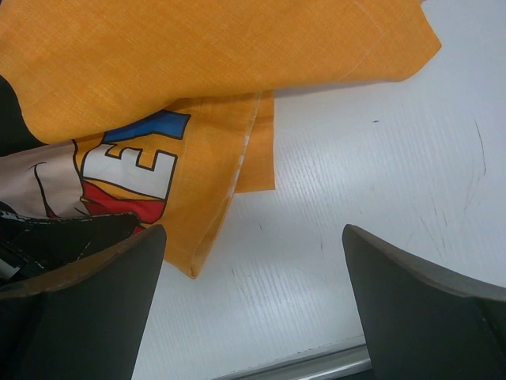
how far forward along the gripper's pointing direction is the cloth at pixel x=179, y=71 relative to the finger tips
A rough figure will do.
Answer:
5in
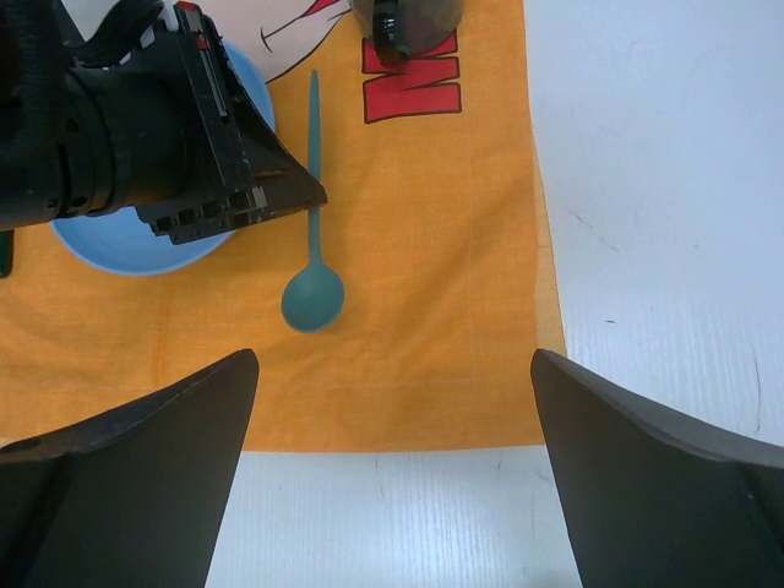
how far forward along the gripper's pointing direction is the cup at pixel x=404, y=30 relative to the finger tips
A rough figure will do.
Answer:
10in
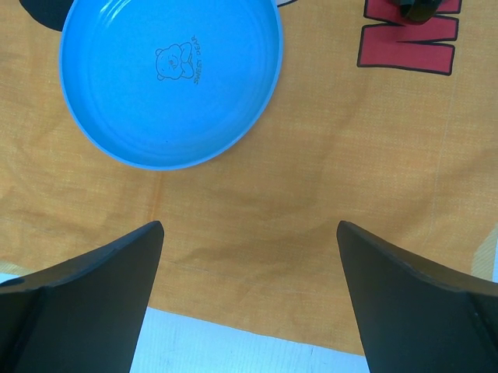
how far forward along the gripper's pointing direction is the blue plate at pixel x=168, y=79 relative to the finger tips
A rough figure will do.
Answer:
7in
